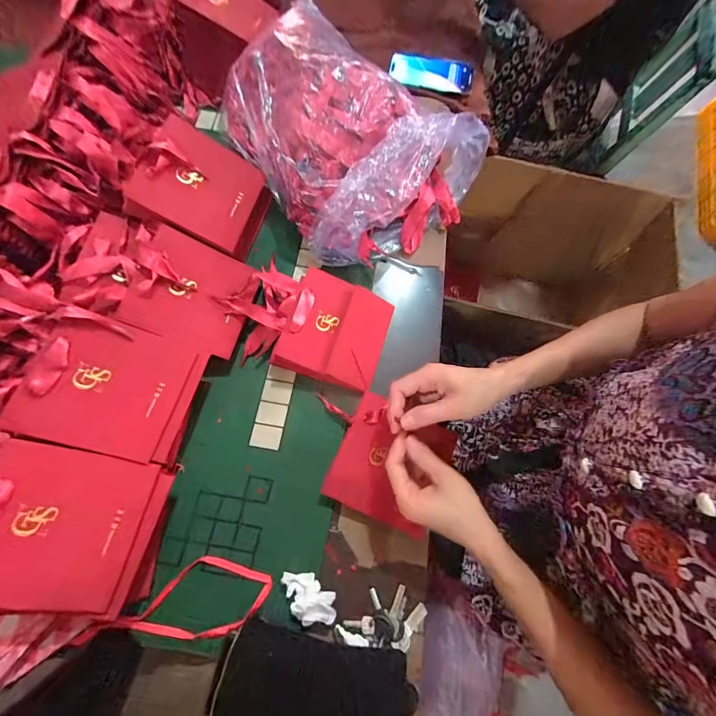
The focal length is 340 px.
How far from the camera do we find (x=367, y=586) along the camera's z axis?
414mm

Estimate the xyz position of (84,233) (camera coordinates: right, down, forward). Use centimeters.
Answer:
(-34.2, -15.6, 42.5)

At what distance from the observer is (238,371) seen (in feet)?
1.55

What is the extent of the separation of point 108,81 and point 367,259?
46.9 cm

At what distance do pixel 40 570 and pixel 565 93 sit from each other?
3.783 ft

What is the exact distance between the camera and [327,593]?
398 millimetres

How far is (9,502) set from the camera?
32.1 centimetres

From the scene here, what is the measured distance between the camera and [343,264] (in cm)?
51.8

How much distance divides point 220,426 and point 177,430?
2.07 inches

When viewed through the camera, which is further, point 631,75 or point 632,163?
point 632,163

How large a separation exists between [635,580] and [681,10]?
102.9 centimetres

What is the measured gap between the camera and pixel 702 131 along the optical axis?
116.5cm

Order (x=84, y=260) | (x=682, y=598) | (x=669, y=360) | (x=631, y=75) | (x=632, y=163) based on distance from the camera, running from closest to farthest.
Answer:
(x=682, y=598) → (x=669, y=360) → (x=84, y=260) → (x=631, y=75) → (x=632, y=163)

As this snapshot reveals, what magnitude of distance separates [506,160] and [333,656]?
0.87 m

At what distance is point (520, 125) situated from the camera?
0.81m

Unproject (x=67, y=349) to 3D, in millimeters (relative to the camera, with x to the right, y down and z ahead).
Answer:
(-313, -9, 366)

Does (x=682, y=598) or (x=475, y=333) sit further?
(x=475, y=333)

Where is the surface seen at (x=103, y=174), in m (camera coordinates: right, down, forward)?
(-0.364, -0.263, 0.485)

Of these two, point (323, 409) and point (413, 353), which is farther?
point (413, 353)

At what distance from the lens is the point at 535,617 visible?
30.5 cm

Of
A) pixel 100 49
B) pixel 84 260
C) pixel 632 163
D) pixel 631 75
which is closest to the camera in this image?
pixel 84 260

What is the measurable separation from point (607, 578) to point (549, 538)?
13.4 centimetres

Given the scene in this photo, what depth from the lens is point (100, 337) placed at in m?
0.38
